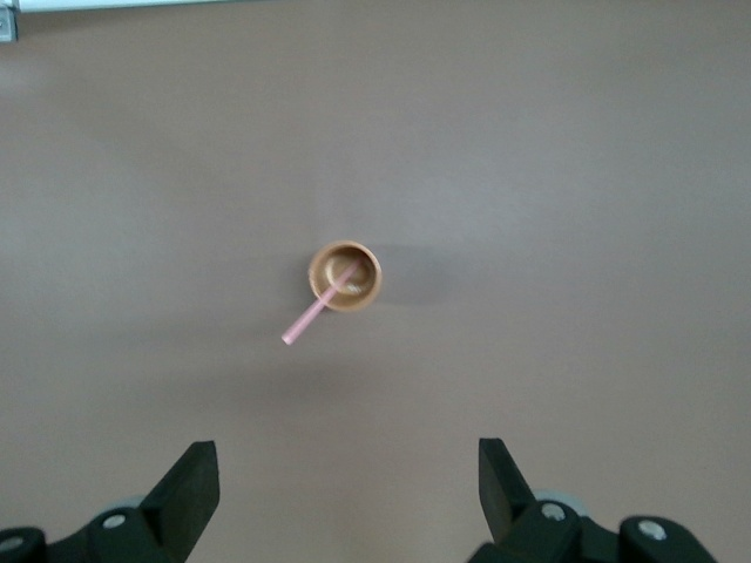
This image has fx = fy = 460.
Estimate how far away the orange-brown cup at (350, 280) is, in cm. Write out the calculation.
True span ≈ 9.4 cm
Edge pixels: (320, 251), (371, 301)
Span in the image = sqrt((371 - 320)^2 + (301 - 251)^2) = 71 px
Distance from the camera = focal length * true span / span in the image = 460 * 9.4 / 71 = 60.9 cm
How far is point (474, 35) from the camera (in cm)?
61.0
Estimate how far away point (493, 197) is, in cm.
62.6
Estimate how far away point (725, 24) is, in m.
0.603
